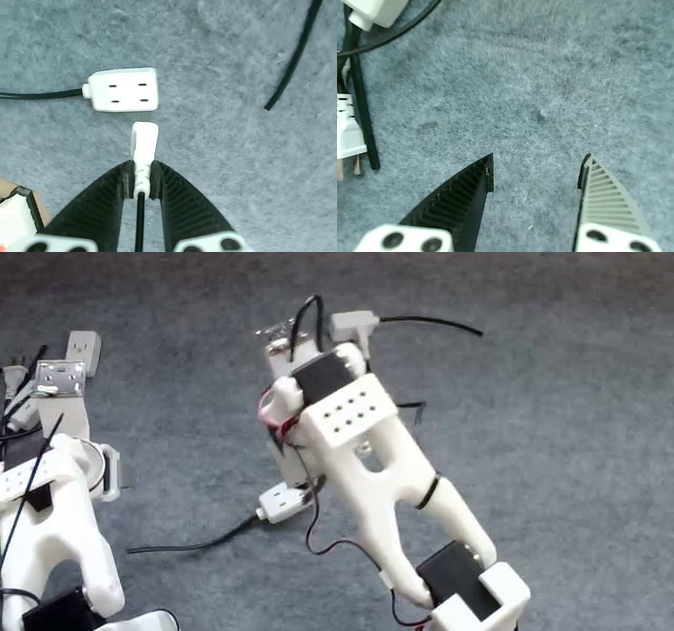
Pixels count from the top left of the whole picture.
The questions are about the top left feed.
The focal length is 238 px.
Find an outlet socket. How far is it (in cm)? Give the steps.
Location: (123, 89)
Endpoints: (83, 92), (157, 88)
Span in the image = √((157 - 83)² + (92 - 88)²) = 74 px
Actual span ≈ 6.3 cm
Depth = focal length × actual span / span in the image = 238 × 6.3 / 74 = 20.3 cm
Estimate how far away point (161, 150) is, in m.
0.226
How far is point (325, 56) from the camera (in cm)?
18.8
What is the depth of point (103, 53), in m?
0.200
